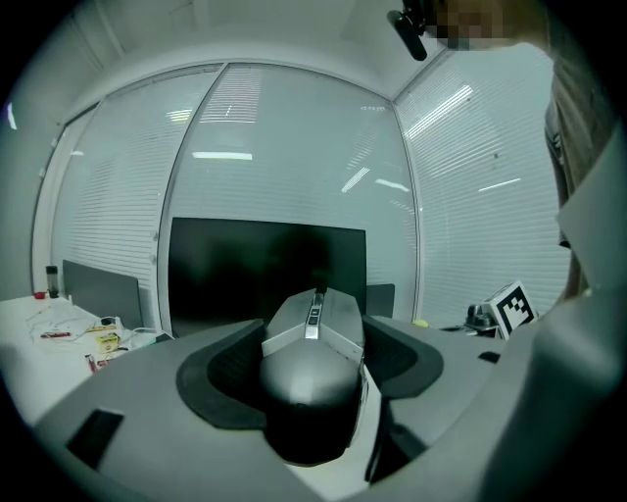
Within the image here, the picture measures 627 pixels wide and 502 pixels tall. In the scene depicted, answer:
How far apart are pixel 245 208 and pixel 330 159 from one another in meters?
0.457

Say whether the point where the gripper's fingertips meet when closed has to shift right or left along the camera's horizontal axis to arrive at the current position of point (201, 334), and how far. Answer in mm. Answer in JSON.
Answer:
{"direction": "left", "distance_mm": 74}

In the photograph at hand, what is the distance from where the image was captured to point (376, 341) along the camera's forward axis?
86 mm

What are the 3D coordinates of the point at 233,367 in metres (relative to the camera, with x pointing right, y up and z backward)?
(-0.046, -0.069, -0.066)

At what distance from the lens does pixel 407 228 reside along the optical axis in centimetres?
75.0

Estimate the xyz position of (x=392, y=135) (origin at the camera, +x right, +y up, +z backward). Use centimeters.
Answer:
(54.4, 77.5, -79.5)

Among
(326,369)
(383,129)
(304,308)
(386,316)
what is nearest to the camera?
(326,369)

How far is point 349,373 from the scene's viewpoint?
73 millimetres

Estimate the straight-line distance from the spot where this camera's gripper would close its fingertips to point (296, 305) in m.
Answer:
0.023

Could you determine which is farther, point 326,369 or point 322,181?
point 322,181

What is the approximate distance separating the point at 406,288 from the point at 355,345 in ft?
2.722

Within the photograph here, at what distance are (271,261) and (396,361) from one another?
1.212ft

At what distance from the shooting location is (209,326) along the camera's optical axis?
0.326 m

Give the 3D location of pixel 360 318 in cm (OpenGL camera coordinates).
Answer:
(3.6, -5.3, -10.3)

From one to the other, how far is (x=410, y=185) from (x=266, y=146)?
855 mm

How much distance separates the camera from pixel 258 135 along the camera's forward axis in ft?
1.838

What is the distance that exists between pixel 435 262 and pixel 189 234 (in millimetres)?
1066

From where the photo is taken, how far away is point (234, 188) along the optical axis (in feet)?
1.730

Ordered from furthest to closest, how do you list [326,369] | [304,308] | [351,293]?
1. [351,293]
2. [304,308]
3. [326,369]

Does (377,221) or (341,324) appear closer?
(341,324)

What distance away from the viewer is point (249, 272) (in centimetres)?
37.6

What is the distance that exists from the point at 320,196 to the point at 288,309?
0.583 meters

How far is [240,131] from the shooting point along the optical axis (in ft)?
1.765

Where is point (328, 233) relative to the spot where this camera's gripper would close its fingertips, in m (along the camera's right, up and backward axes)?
(0.041, 0.100, -0.348)

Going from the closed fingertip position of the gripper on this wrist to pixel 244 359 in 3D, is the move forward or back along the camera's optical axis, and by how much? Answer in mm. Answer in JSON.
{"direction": "back", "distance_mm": 36}

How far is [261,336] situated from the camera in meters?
0.090
